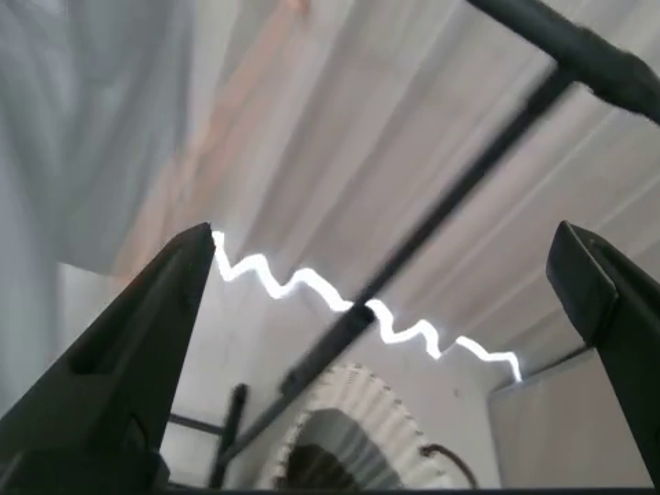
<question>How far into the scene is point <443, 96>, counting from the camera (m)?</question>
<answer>0.98 meters</answer>
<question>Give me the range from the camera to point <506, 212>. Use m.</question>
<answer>1.21 meters</answer>
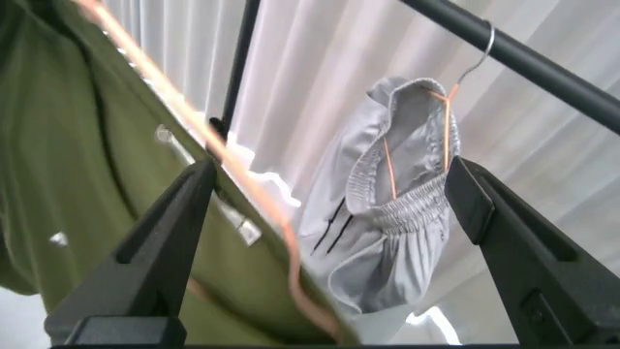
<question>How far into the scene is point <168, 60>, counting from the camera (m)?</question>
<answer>1.60 meters</answer>
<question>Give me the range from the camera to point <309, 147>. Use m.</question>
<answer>1.36 meters</answer>
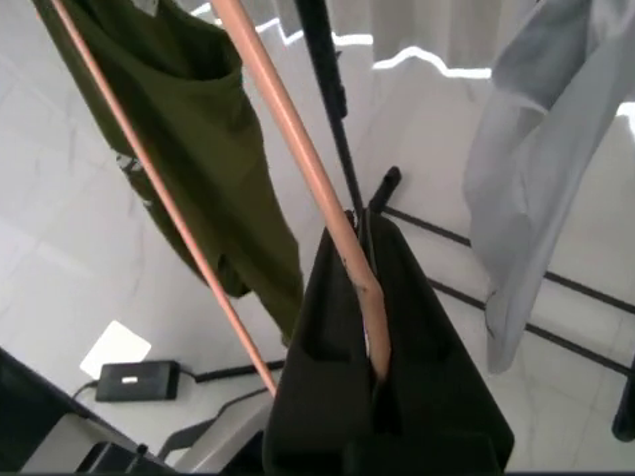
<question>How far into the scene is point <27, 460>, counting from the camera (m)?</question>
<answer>0.39 meters</answer>
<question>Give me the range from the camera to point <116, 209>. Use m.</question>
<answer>1.37 meters</answer>
